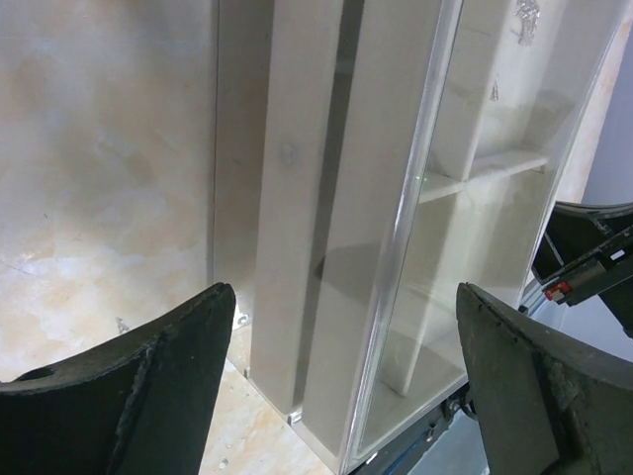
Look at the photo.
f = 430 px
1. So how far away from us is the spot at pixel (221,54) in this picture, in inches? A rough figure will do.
around 7 in
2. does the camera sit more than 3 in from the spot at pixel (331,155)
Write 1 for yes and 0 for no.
1
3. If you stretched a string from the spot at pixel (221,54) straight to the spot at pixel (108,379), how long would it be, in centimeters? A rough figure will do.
around 14 cm
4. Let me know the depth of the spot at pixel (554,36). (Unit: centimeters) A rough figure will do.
around 19 cm
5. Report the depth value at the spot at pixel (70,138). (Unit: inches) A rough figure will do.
around 6 in
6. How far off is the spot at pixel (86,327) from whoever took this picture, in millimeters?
around 186 mm
